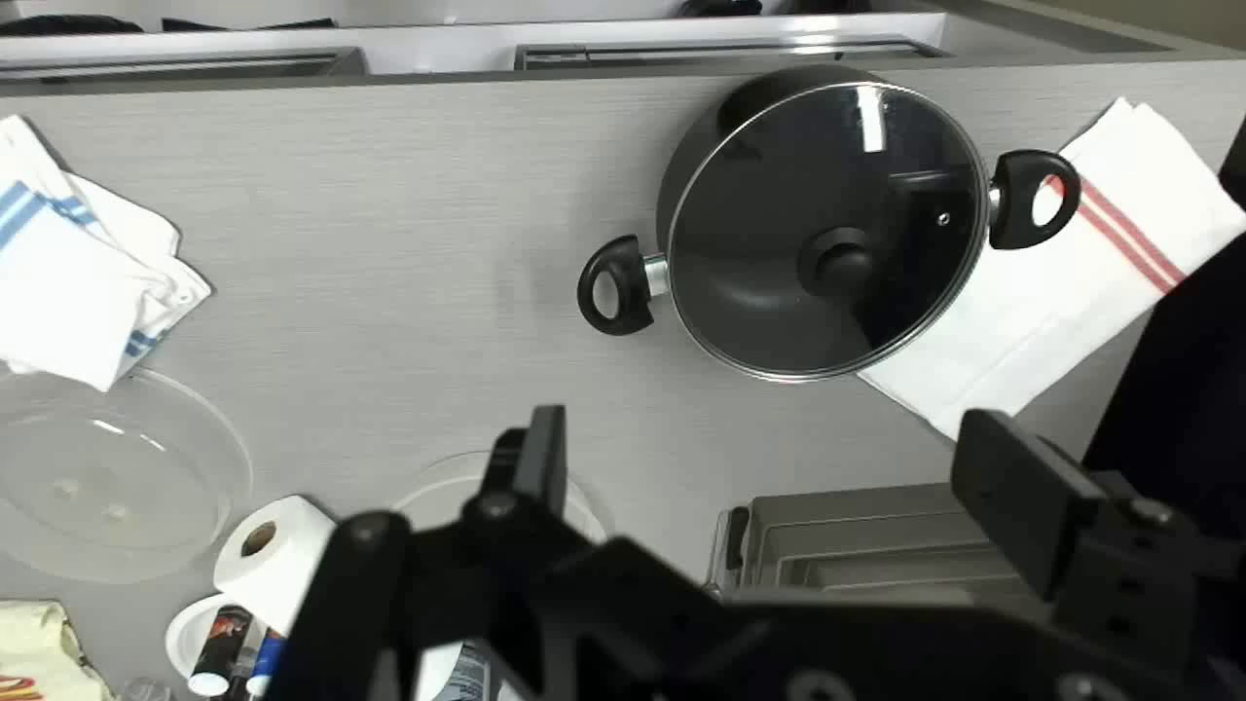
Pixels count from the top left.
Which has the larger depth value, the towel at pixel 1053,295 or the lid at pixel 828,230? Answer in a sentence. The more distant is the towel.
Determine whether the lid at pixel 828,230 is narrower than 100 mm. no
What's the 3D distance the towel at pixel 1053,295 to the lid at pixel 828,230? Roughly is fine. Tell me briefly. Best guess: 350 mm.
